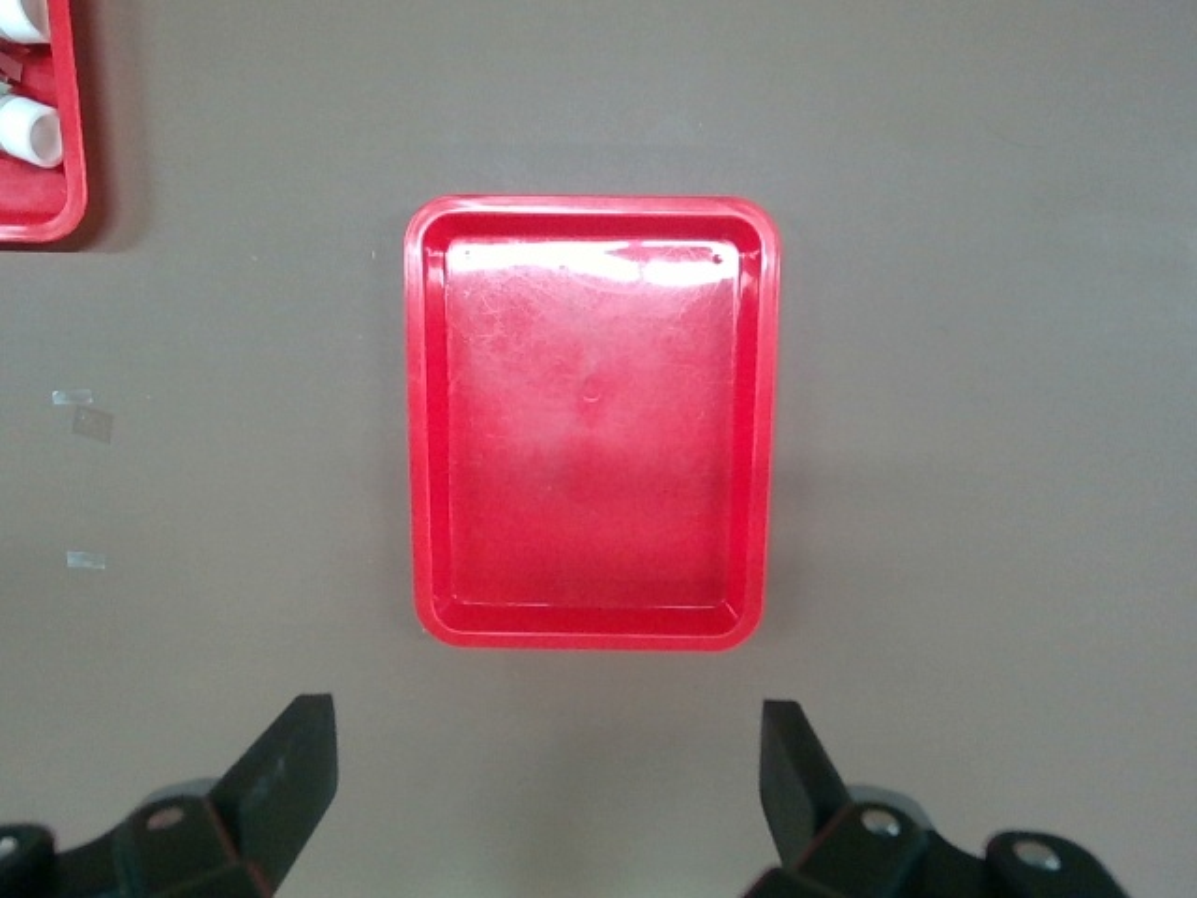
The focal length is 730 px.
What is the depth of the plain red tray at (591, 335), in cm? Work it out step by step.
Real size ~ 33.1 cm
Edge pixels: (592, 197), (592, 646)
Size in pixels = 646 - 197 = 449 px
Distance = focal length * real size / size in pixels = 730 * 33.1 / 449 = 53.8 cm
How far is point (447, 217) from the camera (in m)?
0.510
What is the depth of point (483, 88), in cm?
52.0
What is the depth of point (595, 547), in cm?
57.1
